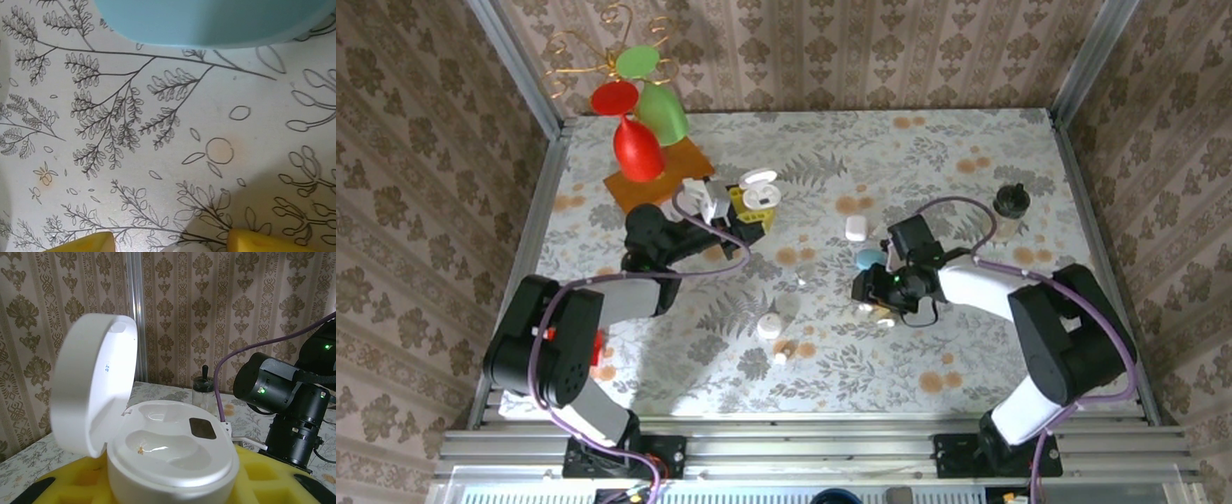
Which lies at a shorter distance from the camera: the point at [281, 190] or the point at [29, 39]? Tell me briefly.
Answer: The point at [281, 190] sits closer.
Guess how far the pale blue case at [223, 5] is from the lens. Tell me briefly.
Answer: Somewhere near 0.052 metres.
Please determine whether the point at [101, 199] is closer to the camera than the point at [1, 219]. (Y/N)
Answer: Y
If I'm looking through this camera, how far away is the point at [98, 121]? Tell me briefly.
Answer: I'd estimate 0.111 metres.
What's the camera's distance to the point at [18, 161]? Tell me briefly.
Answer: That's 0.148 metres.
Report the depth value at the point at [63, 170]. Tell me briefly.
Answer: The camera is 0.130 metres from the point at [63, 170].
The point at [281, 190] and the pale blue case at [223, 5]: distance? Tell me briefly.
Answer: Just about 0.054 metres.
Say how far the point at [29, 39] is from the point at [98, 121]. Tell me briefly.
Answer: About 0.050 metres, straight-line.
